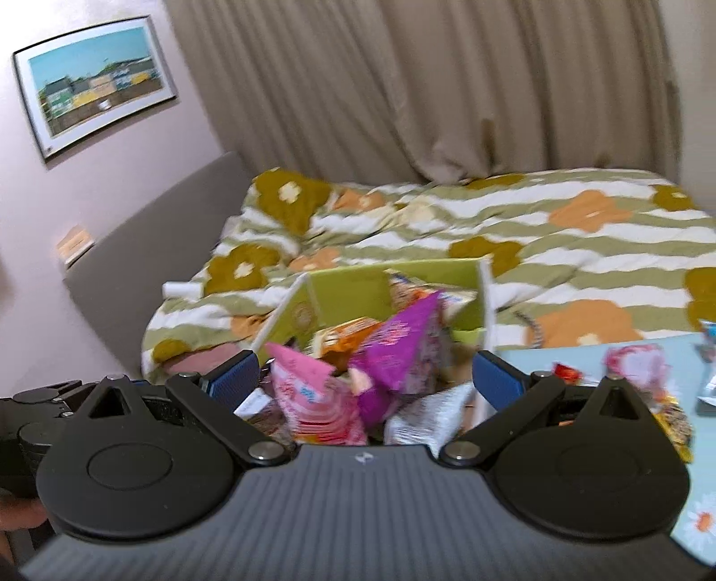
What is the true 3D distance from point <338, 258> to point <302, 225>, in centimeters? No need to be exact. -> ~23 cm
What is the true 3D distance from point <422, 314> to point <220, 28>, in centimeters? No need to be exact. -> ~167 cm
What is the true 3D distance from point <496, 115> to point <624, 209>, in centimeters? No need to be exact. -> ~60 cm
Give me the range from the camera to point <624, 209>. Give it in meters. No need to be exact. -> ~0.79 m
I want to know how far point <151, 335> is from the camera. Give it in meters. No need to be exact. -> ~0.85 m
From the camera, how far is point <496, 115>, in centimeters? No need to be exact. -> ~110 cm
